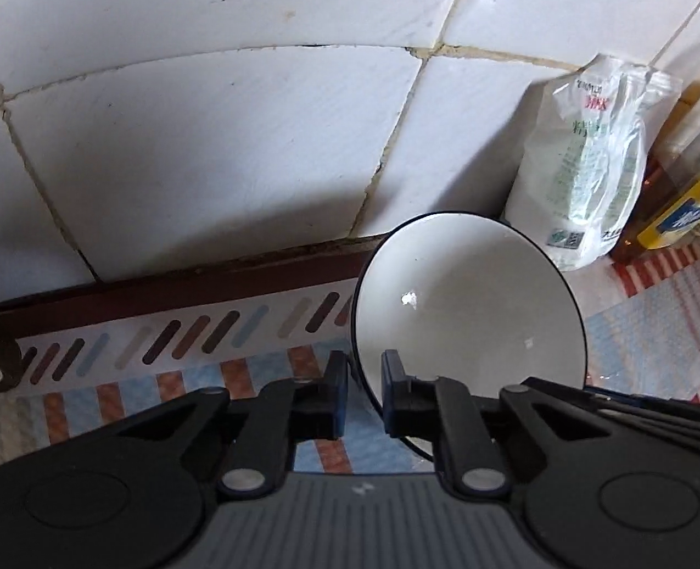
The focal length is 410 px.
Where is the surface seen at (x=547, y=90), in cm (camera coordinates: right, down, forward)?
(9.4, -9.1, 16.2)

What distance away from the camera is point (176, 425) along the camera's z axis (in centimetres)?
8.1

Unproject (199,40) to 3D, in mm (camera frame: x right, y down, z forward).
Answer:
(-45, -71, 99)

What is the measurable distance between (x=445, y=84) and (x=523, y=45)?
0.127 ft

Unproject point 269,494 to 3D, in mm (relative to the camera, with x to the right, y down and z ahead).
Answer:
(-13, 34, 59)

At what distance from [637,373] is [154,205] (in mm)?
329

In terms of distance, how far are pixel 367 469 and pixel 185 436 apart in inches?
5.34

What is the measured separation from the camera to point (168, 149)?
13.5 cm

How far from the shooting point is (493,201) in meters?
0.260

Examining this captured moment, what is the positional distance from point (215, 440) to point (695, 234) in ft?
1.464

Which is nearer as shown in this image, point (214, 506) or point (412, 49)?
point (214, 506)

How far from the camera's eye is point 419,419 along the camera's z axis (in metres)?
0.099

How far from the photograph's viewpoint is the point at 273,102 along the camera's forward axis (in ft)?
0.436

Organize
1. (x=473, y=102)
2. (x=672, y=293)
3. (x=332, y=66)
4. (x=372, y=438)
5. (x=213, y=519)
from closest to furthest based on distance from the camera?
(x=213, y=519) → (x=332, y=66) → (x=473, y=102) → (x=372, y=438) → (x=672, y=293)

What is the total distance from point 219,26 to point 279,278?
0.142m

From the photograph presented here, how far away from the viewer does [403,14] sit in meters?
0.111

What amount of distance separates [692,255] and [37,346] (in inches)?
22.55

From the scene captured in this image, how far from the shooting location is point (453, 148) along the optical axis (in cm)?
19.3

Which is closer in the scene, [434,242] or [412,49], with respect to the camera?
[412,49]

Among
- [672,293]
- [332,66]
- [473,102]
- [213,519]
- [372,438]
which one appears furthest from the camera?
[672,293]

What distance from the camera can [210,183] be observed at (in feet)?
0.527

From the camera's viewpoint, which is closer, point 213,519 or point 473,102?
point 213,519

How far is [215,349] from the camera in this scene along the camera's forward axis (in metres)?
0.195
